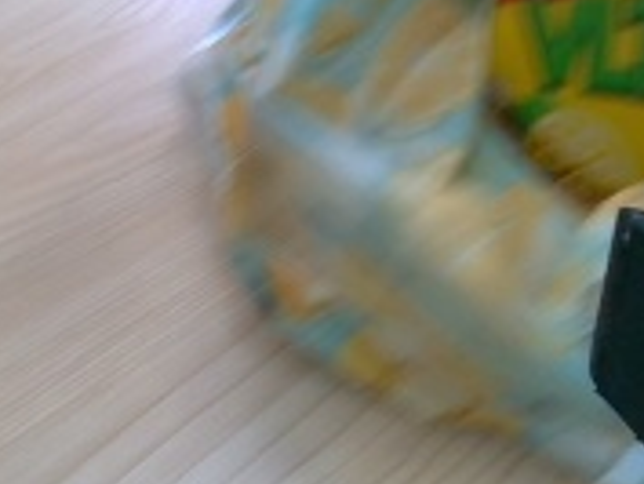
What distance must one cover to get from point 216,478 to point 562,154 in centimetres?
14.5

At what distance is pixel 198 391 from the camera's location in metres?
0.23

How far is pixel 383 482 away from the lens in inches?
8.60

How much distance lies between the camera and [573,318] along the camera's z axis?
200 mm

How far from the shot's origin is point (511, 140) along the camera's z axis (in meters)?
0.28

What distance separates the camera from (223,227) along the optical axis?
0.855 ft

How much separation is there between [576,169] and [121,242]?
0.475ft

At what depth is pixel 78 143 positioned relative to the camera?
28.1 cm

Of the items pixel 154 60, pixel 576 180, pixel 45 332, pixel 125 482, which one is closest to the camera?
pixel 125 482

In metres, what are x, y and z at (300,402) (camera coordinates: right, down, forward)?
(-0.007, 0.045, 0.230)

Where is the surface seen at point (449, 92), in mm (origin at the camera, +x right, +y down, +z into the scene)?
(35, -43, 235)

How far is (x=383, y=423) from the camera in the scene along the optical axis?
228mm

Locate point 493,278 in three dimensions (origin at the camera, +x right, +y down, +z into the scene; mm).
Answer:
(39, 8, 200)

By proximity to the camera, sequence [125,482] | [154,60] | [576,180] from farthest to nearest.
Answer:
[154,60]
[576,180]
[125,482]

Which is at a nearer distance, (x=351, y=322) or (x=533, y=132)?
(x=351, y=322)

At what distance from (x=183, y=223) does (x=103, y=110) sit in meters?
0.06

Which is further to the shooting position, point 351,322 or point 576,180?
point 576,180

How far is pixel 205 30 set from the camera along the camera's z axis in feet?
1.04

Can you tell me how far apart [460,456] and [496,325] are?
0.04 meters

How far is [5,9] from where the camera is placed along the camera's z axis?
0.33m

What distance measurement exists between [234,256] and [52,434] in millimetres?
79

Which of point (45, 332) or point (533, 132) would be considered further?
point (533, 132)

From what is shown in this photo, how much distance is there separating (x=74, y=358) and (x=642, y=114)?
6.86 inches
